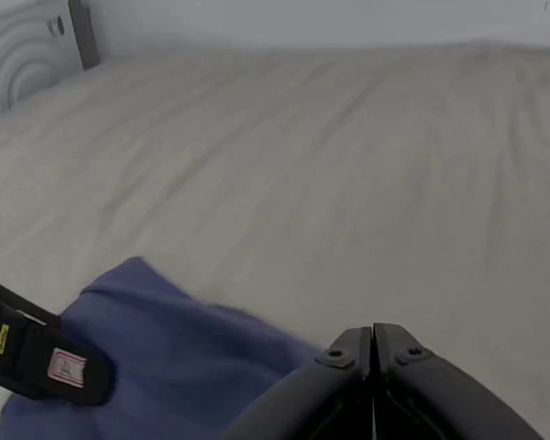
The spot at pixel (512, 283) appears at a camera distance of 285 mm.
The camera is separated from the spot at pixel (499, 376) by 232 mm.
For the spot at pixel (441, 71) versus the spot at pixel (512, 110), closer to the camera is the spot at pixel (512, 110).
